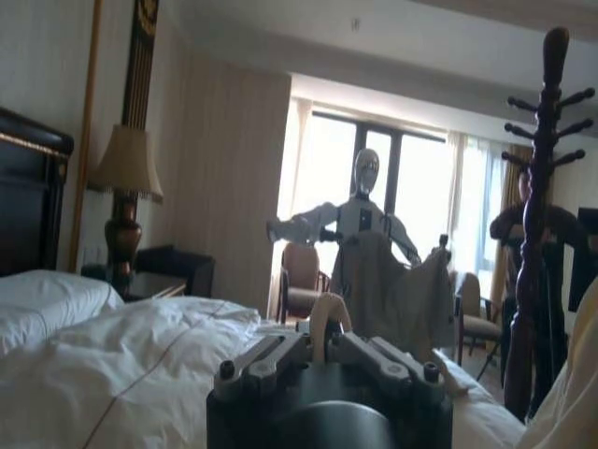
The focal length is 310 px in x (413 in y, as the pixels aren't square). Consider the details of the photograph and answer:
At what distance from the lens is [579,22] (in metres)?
2.52

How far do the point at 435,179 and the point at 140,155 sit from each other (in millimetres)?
4328

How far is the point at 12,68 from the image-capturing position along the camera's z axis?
133.0cm

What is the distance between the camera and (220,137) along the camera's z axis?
346.5 cm

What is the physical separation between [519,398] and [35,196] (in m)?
2.31

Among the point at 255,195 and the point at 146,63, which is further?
the point at 255,195

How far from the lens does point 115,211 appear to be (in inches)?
80.76

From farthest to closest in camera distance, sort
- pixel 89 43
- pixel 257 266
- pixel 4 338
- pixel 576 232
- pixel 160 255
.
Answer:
pixel 257 266
pixel 160 255
pixel 576 232
pixel 89 43
pixel 4 338

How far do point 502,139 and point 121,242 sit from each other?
4.86 meters

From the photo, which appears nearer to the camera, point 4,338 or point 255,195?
point 4,338

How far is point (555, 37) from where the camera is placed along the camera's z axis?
1.30m

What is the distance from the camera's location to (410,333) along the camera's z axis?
4.434ft

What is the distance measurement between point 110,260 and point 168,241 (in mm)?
1305

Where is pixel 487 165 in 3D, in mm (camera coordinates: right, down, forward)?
(2856, -726, 4711)

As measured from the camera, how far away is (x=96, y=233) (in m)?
2.00

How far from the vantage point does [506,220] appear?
2.32 m

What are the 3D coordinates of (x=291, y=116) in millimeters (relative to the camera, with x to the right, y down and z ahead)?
(-191, -1228, 4489)

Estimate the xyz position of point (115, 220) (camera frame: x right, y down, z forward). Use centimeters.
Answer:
(-119.1, -3.3, 190.5)

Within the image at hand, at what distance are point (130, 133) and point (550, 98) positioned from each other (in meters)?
2.23

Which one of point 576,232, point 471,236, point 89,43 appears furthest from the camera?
point 471,236

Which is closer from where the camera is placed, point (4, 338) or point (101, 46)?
point (4, 338)

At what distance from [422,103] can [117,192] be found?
3217 millimetres

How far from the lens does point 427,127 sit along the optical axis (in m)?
4.81
